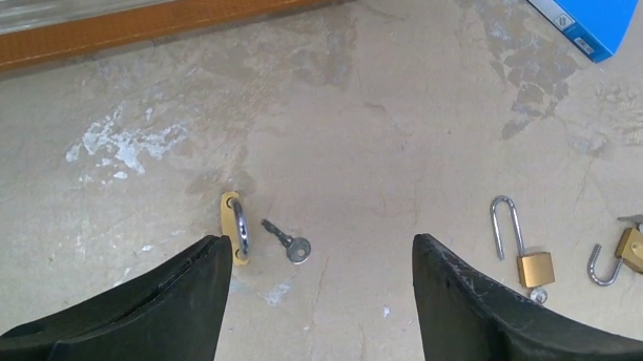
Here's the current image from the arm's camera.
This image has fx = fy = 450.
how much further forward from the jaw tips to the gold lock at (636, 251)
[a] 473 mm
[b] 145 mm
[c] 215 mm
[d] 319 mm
[b] 145 mm
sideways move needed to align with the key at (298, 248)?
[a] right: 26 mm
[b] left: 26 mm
[b] left: 26 mm
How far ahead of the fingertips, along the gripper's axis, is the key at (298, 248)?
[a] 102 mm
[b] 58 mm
[a] 102 mm
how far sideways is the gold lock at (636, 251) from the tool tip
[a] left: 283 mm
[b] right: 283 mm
[b] right: 283 mm
